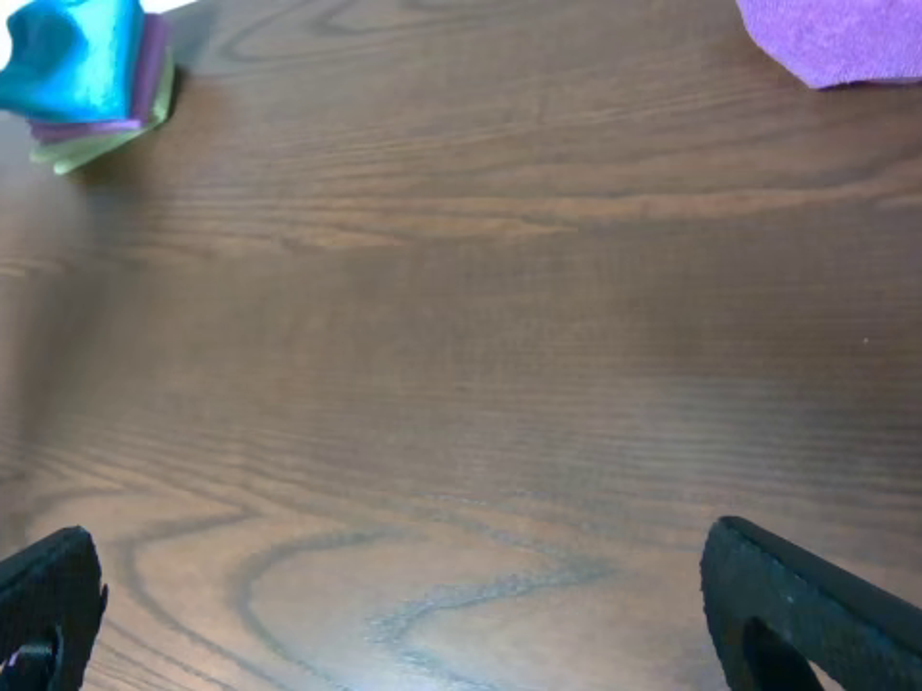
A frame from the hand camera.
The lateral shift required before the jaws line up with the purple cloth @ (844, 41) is 22 centimeters to the right.
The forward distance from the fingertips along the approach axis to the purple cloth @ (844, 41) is 27 centimeters.
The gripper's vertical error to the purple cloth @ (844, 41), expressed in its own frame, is 8 centimeters up.
